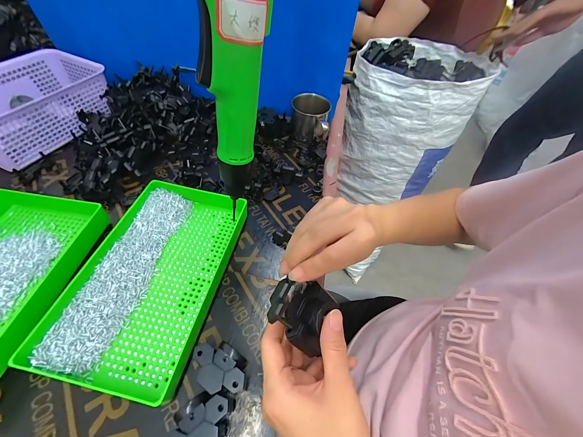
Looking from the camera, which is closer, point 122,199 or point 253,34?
point 253,34

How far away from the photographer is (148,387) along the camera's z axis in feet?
0.793

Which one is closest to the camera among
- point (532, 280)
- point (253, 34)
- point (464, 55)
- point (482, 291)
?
point (253, 34)

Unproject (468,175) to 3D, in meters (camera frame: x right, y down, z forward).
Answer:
(1.413, -0.341, 1.963)

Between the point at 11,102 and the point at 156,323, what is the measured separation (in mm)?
521

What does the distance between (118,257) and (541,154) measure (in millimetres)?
1367

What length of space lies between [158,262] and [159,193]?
10.9 centimetres

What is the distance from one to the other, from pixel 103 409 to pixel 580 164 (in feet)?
1.612

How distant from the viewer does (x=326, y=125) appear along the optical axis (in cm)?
45.5

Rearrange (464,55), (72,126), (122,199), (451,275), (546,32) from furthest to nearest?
(451,275) > (464,55) > (546,32) > (72,126) > (122,199)

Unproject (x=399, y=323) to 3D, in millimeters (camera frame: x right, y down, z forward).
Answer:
(154, 149, 350)

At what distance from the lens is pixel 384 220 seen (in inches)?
11.38

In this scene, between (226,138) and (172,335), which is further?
(172,335)

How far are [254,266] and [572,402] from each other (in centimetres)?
29.4

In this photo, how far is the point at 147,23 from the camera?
42.3cm

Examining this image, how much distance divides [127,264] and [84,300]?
5.3cm

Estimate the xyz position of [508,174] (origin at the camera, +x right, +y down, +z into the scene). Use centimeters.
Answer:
(91.0, -18.5, 103.3)

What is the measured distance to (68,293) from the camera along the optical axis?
270 millimetres

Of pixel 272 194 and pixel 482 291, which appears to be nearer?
pixel 482 291

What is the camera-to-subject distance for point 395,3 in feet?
2.540

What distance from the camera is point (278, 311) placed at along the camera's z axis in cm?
20.3

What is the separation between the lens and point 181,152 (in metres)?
0.456

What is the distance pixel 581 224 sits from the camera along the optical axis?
0.644 ft
